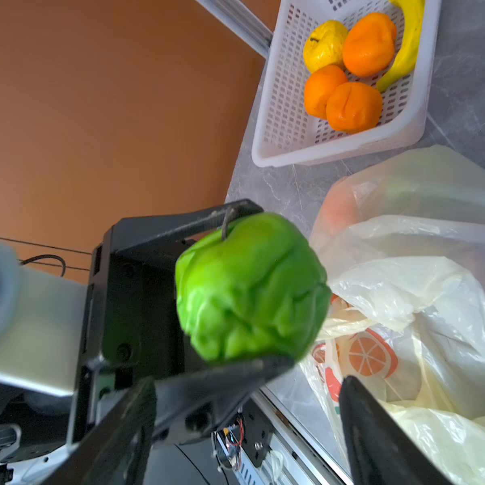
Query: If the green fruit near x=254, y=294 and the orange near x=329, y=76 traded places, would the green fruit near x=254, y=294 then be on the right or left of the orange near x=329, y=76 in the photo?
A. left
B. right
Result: B
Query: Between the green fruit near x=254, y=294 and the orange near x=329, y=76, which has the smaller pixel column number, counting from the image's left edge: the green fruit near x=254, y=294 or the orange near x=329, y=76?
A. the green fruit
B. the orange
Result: A
